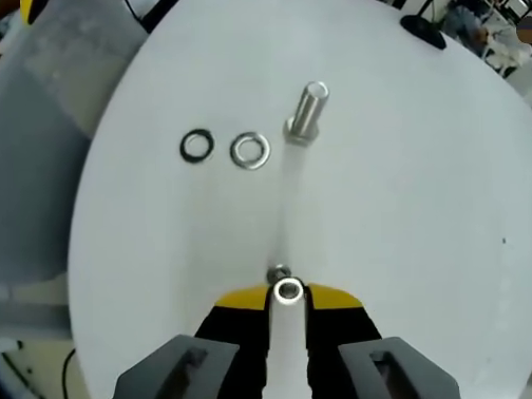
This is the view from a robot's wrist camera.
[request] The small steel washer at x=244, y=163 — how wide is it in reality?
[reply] 3.5 cm
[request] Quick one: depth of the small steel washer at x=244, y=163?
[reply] 19.6 cm
